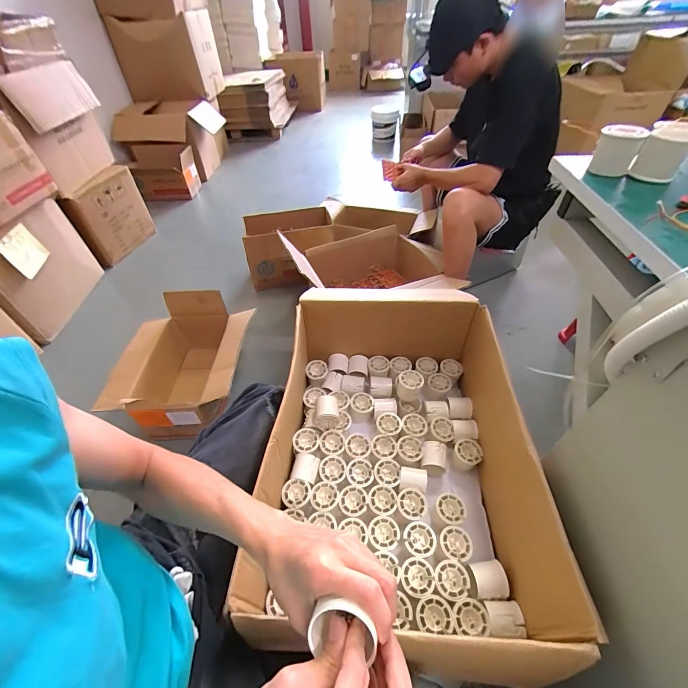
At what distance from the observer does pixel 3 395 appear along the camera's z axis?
222mm

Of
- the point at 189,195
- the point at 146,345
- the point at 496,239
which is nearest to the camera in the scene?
the point at 146,345

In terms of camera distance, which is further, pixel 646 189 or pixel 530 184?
pixel 530 184

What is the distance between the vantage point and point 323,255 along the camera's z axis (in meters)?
1.40

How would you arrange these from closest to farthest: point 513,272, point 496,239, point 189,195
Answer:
point 496,239
point 513,272
point 189,195

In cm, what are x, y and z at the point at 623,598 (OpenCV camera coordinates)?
(51.8, 47.2, 61.8)

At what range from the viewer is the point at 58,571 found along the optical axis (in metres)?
0.22

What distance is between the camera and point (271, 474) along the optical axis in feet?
1.80

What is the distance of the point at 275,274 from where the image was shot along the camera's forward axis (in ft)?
4.89

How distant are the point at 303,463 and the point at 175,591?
29.1 cm

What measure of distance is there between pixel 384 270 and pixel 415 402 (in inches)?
33.08

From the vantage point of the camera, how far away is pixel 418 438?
28.08 inches

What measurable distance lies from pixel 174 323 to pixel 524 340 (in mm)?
1296

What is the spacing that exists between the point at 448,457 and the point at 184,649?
1.856 feet

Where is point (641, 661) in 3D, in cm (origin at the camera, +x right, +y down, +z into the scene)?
(49.9, 53.4, 55.9)

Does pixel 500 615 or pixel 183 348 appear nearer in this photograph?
pixel 500 615

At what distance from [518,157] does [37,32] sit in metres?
1.86

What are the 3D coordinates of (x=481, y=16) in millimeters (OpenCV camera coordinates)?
(422, -1007, 1042)

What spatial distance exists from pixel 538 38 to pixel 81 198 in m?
1.86

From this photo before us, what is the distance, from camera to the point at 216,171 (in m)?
2.48

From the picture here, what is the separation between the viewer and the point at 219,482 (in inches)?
14.99

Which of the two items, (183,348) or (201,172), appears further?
(201,172)

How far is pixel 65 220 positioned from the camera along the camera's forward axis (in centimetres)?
148.5
